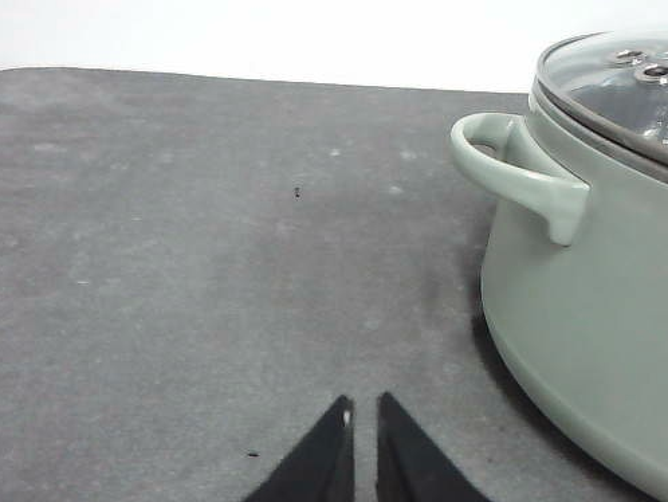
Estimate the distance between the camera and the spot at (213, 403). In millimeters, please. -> Its depth is about 282 mm.
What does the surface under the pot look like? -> It is mottled, with faint lighter patches and a few small dark specks.
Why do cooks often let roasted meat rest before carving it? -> Resting helps the meat hold on to its juices when it is cut.
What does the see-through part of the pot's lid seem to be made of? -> Clear glass
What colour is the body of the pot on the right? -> The pot's body is a pale greyish green.
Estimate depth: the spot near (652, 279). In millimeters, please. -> Looks like 197 mm.
